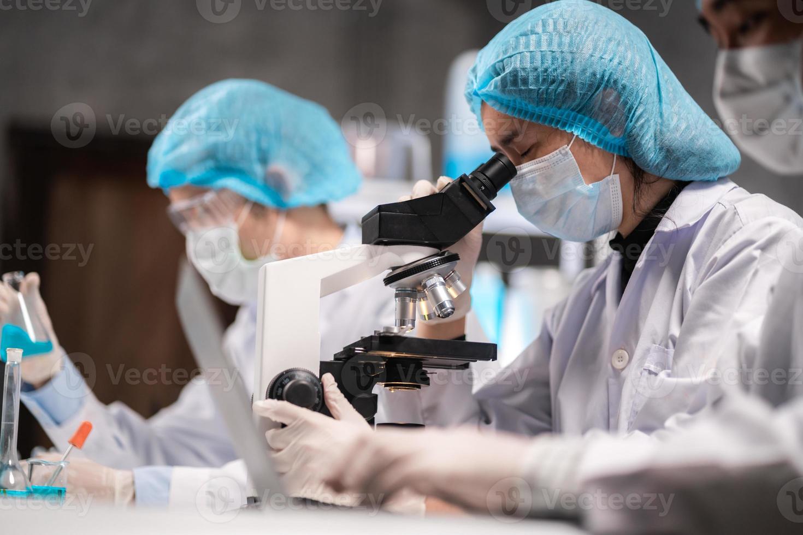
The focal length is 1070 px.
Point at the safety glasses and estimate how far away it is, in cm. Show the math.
Position in the image: (207, 211)
Endpoints: (169, 217), (251, 202)
Size in pixels = √((251 − 169)² + (217 − 202)²) = 83 px
True size ≈ 11.0 cm
Distance = focal length × true size / size in pixels = 1070 × 11.0 / 83 = 141.8 cm
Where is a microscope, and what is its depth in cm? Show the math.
Position in the image: (410, 285)
Endpoints: (259, 420), (514, 172)
Size in pixels = √((514 − 259)² + (420 − 172)²) = 356 px
True size ≈ 33.2 cm
Distance = focal length × true size / size in pixels = 1070 × 33.2 / 356 = 99.8 cm
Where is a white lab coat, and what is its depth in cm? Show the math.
Position in the image: (198, 408)
Endpoints: (102, 463), (388, 290)
Size in pixels = √((388 − 102)² + (463 − 290)²) = 334 px
True size ≈ 44.5 cm
Distance = focal length × true size / size in pixels = 1070 × 44.5 / 334 = 142.6 cm
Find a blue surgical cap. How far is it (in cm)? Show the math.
Position in the image: (254, 147)
Endpoints: (157, 136), (352, 161)
Size in pixels = √((352 − 157)² + (161 − 136)²) = 197 px
True size ≈ 26.0 cm
Distance = focal length × true size / size in pixels = 1070 × 26.0 / 197 = 141.2 cm
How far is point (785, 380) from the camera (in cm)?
80.4
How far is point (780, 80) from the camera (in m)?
1.254
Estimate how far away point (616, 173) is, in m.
1.084
